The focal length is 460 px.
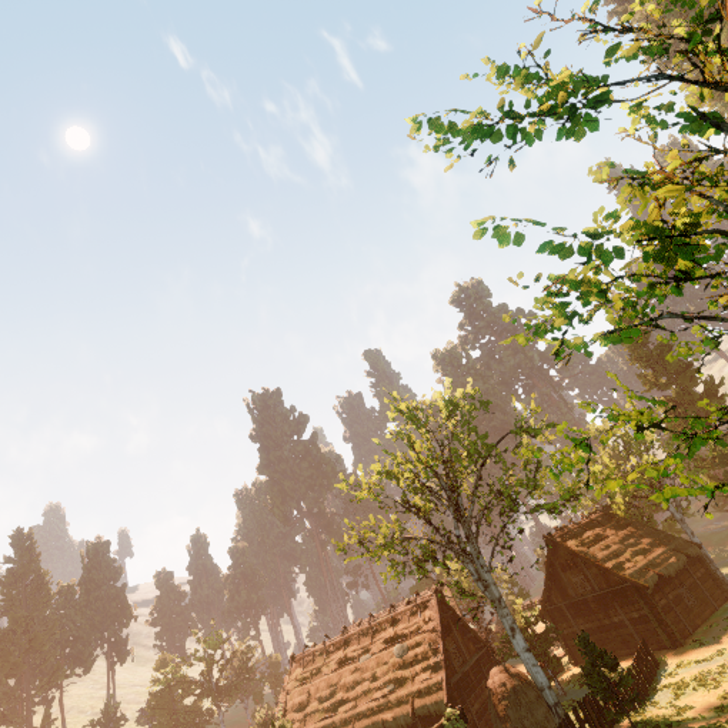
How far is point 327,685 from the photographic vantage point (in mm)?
29825

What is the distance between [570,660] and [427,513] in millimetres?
16807

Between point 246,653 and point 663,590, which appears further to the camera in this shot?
point 246,653

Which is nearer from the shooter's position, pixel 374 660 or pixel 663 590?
pixel 374 660

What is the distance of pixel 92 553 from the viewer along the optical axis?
77.4m

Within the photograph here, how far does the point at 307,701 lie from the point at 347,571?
5225 centimetres

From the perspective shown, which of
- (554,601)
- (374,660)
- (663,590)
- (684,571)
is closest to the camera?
(374,660)

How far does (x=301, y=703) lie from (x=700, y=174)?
115 ft

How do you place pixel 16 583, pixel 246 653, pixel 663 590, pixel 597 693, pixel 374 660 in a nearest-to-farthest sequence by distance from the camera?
pixel 597 693, pixel 374 660, pixel 663 590, pixel 246 653, pixel 16 583

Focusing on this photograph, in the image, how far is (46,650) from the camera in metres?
63.7

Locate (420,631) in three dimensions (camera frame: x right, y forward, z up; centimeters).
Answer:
(316, 2853, -1586)

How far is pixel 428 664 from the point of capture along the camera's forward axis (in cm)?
2649

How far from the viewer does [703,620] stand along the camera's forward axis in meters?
31.7

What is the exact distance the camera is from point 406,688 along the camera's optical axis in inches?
1036

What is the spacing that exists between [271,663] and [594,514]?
48593mm

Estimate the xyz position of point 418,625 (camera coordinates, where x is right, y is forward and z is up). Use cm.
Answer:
(312, 2892, -1575)

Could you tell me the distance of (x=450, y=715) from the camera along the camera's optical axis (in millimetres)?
16168

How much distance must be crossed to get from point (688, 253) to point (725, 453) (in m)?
44.1

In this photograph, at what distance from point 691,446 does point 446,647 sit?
26.5 metres

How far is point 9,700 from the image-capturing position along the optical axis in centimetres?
6010

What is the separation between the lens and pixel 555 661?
31164 millimetres

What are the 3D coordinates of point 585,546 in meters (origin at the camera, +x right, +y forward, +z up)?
(15.49, 34.50, -12.73)

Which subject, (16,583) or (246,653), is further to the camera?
(16,583)
